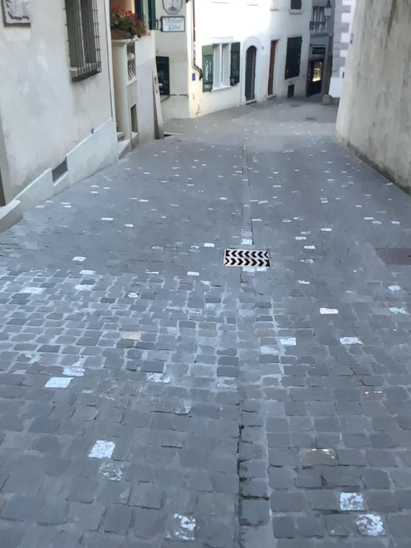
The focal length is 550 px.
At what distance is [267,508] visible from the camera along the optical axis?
1786 millimetres

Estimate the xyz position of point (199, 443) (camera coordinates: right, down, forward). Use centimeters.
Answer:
(-2, 64, 210)

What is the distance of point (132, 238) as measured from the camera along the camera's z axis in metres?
4.78

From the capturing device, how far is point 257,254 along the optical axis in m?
4.43

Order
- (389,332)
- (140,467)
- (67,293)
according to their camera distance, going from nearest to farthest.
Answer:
(140,467) < (389,332) < (67,293)

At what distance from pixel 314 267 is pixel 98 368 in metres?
2.08

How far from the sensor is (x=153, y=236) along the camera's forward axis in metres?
4.86

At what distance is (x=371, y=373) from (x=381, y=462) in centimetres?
67

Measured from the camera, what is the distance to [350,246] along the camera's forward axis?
15.0 feet

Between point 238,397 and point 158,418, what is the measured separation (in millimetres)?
390

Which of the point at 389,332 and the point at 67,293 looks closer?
the point at 389,332

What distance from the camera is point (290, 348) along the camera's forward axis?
2887 mm

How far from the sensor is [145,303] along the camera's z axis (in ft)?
11.2

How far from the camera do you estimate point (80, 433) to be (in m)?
2.10

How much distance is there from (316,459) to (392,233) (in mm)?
3327

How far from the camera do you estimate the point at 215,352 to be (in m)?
2.83

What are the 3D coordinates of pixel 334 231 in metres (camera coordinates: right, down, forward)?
(1.17, -0.39, 4.97)

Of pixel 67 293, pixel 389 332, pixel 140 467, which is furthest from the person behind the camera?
pixel 67 293

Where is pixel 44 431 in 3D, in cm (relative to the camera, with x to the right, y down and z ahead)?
(-61, 60, 210)

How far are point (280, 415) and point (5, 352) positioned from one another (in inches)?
53.6

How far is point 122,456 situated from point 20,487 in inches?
14.0
